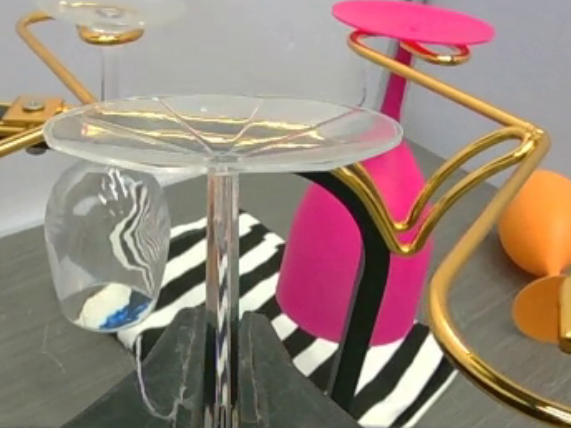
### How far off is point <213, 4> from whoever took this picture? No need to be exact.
Roughly 68 centimeters from the viewpoint.

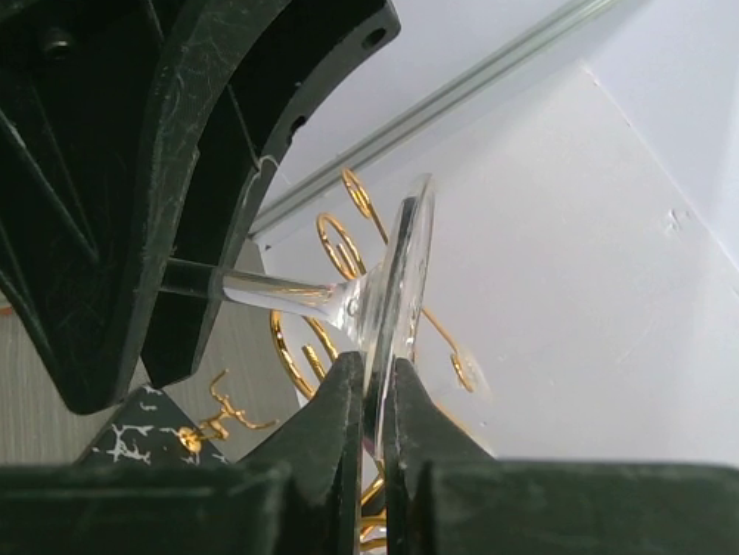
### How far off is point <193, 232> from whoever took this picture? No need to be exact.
Roughly 16 centimeters from the viewpoint.

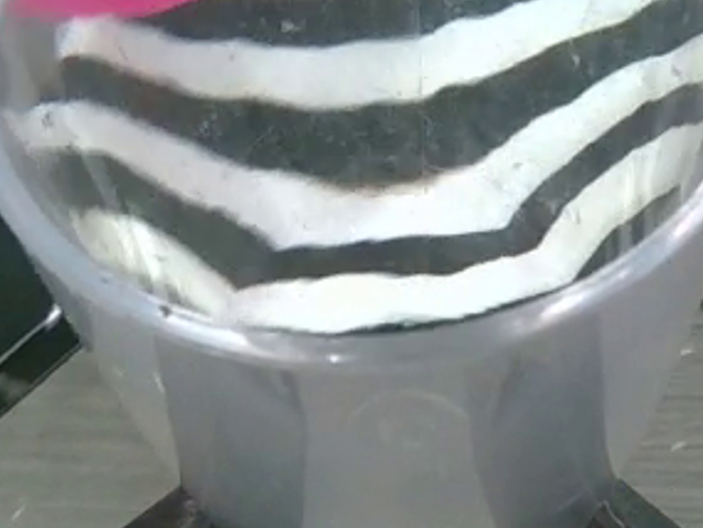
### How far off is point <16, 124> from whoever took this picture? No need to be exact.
Roughly 9 centimeters from the viewpoint.

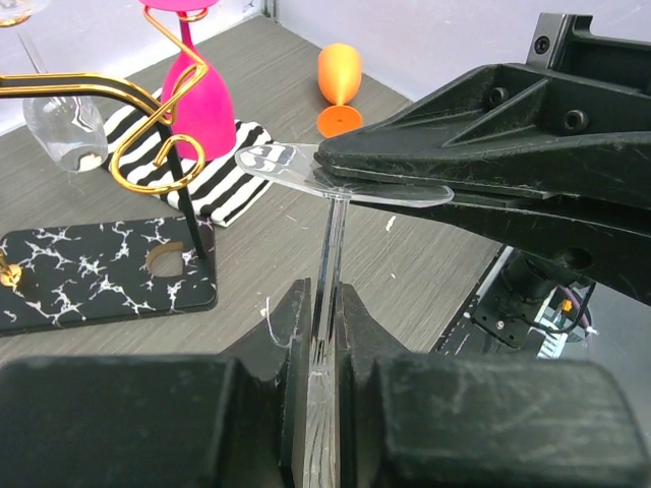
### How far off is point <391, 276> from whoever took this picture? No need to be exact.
Roughly 55 centimeters from the viewpoint.

